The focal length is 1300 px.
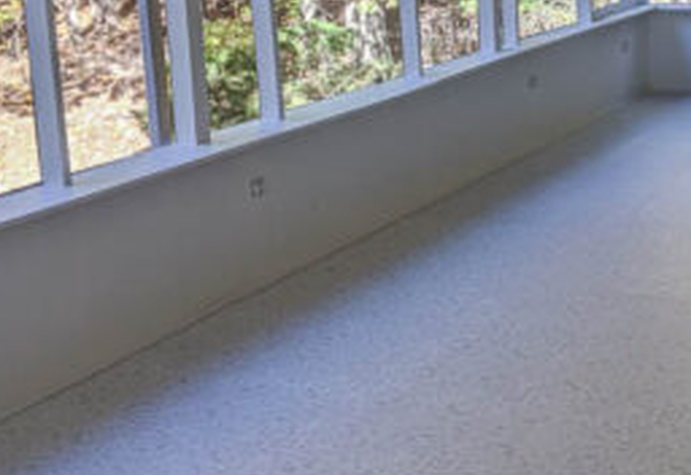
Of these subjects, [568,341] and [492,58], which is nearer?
[568,341]

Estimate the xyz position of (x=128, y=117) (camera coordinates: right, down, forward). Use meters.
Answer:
(-0.88, -0.49, 5.43)

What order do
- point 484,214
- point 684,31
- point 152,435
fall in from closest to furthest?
1. point 152,435
2. point 484,214
3. point 684,31

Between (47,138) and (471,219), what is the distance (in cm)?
264

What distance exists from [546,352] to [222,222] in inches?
62.9

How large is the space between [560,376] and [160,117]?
208 cm

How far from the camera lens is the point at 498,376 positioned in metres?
4.62

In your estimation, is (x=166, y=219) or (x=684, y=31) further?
(x=684, y=31)

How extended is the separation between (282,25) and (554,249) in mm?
1689

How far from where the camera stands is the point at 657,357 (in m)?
4.68

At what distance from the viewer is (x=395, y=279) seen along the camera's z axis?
5.90 meters

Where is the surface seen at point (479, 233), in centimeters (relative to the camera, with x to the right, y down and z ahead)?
(68, -2, 658)

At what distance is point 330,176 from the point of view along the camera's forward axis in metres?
6.39

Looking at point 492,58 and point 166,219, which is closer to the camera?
point 166,219

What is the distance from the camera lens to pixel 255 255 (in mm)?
5878

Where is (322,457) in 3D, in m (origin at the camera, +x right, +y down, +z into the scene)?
(-0.07, 0.68, 4.07)

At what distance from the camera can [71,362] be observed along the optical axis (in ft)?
16.0

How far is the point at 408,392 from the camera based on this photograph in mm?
4538

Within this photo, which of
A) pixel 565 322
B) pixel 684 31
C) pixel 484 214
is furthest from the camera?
pixel 684 31

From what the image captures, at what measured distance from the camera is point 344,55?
22.5 feet

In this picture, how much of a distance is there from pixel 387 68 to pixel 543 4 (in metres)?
2.26

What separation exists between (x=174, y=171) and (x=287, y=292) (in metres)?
0.83

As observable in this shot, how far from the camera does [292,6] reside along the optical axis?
633cm
